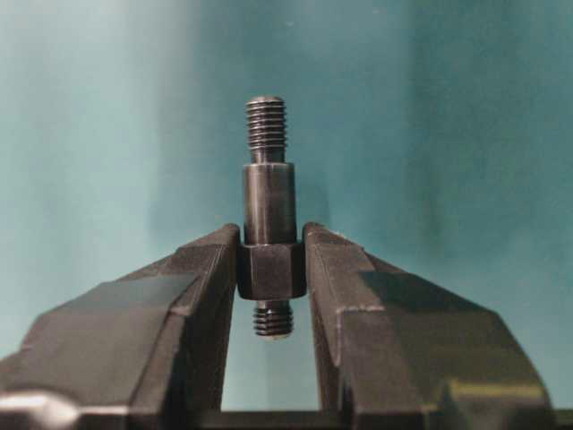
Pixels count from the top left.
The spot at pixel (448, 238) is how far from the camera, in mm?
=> 187 millimetres, roughly.
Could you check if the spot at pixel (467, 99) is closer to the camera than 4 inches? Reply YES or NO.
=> NO
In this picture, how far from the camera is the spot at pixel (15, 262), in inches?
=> The depth is 7.7 inches.
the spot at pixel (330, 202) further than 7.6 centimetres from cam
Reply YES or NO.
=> YES
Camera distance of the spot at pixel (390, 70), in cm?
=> The camera is 18.1 centimetres from the spot at pixel (390, 70).
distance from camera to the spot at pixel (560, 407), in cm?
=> That's 19.2 centimetres.
